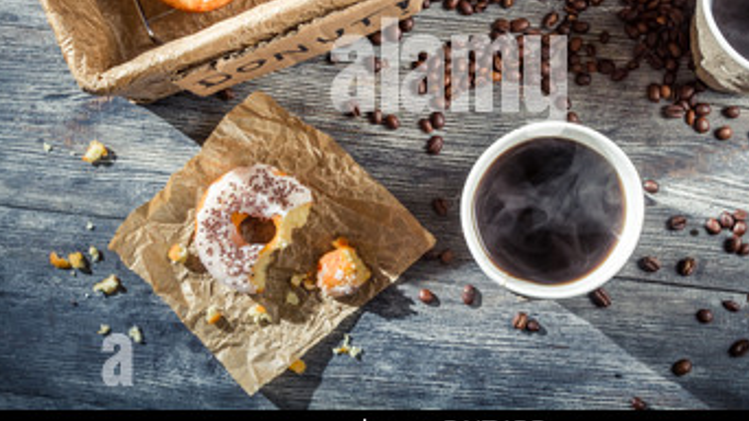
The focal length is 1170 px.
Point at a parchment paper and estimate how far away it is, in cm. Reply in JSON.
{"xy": [312, 242], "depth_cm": 66.1}
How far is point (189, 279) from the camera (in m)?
0.654
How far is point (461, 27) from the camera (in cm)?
67.9
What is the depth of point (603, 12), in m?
0.678
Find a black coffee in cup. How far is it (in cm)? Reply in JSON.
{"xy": [548, 211], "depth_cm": 60.7}
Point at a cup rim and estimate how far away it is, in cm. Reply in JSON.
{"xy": [629, 209], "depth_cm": 60.0}
